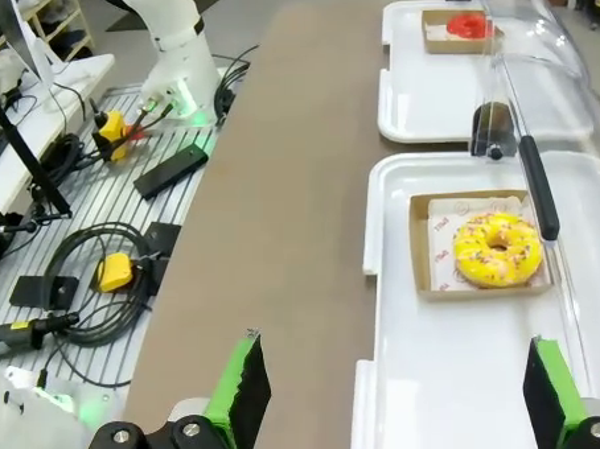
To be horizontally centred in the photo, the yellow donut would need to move left.
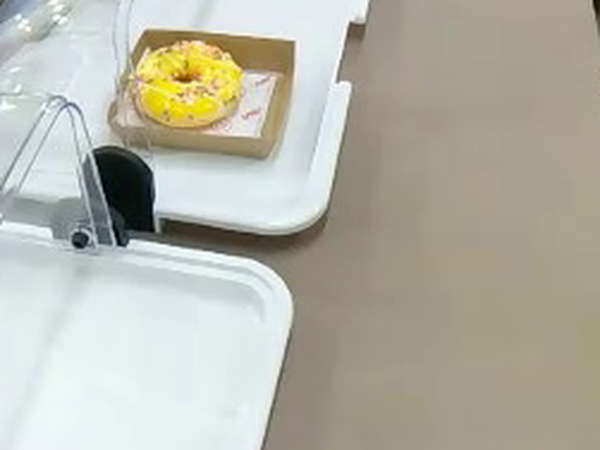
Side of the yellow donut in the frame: left.
